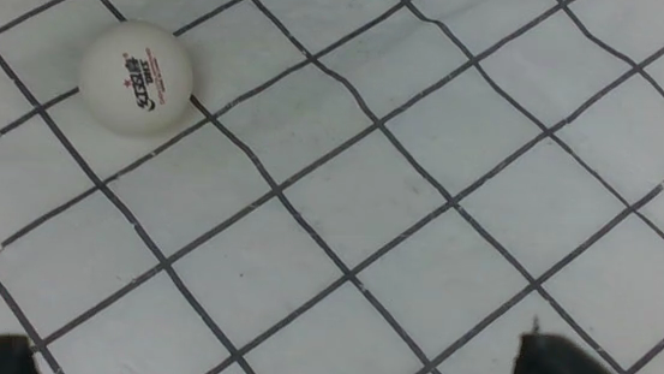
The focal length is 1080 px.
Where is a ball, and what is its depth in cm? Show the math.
Pixel: (135, 70)
Edge pixels: (136, 22), (136, 136)
Size in the image = 136 - 22 = 114 px
Actual size ≈ 3.9 cm
Depth = focal length · actual size / size in the image = 1080 · 3.9 / 114 = 36.9 cm
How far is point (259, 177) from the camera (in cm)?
38.4
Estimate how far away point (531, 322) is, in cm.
36.0
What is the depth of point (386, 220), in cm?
37.7
